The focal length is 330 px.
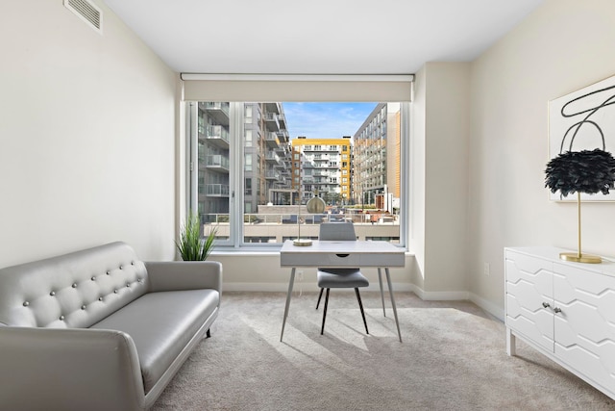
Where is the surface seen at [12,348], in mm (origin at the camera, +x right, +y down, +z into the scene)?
(-1147, 556, 1270)

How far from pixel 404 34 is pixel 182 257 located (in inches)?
124

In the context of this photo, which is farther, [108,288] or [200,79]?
[200,79]

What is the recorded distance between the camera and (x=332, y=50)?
3.20 m

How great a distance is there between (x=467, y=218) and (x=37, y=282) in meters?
3.63

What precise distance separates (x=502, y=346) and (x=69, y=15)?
378 cm

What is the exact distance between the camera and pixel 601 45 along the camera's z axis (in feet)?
6.65

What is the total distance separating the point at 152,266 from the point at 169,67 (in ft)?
7.53

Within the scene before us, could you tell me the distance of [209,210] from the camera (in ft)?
13.4

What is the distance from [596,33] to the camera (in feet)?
6.75

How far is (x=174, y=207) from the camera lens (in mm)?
3787

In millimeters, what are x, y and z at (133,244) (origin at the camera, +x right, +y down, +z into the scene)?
(-1544, 340, 2895)

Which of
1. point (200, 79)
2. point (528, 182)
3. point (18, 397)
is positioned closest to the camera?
point (18, 397)

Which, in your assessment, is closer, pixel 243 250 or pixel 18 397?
pixel 18 397

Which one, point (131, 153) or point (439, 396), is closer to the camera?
point (439, 396)

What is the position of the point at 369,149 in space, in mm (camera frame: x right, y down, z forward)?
(800, -720, 4223)

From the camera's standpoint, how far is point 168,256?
365 cm

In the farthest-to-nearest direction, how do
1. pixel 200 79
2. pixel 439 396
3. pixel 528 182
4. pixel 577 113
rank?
pixel 200 79 > pixel 528 182 > pixel 577 113 > pixel 439 396

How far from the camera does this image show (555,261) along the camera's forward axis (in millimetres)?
1861

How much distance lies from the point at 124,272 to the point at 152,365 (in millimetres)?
1054

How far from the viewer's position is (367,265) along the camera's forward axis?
2.44 meters

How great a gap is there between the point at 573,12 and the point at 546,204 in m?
1.33

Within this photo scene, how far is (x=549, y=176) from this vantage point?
6.59 ft
